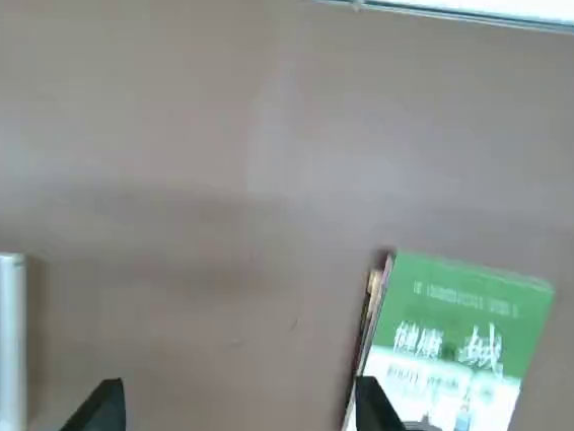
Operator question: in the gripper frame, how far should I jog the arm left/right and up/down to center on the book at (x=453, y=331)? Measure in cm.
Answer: Right by 21.5 centimetres, down by 7.6 centimetres.
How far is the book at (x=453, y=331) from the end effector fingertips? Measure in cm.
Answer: Approximately 35.2 centimetres.
